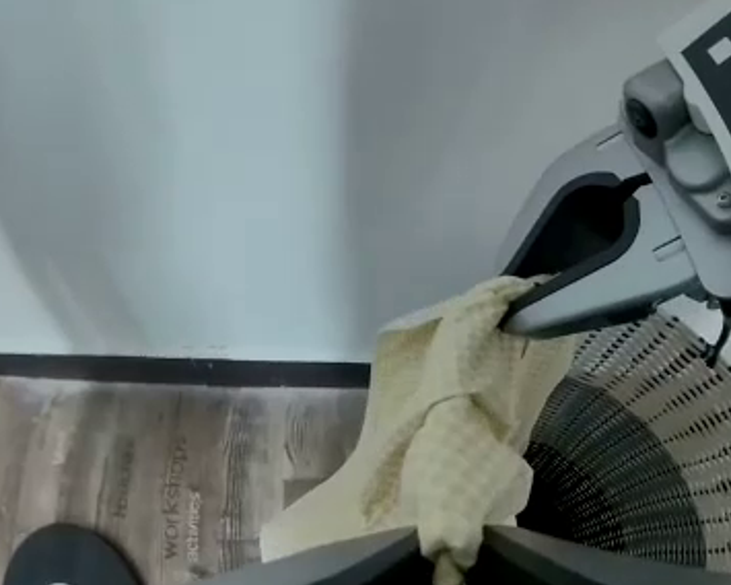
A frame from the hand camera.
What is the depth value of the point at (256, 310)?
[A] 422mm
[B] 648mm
[A]
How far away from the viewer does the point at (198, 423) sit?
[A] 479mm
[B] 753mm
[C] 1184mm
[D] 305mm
[A]
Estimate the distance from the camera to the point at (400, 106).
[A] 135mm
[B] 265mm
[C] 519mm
[B]
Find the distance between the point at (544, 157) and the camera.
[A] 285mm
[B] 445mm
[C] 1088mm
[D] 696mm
[A]
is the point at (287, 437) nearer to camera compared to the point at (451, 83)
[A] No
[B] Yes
[A]
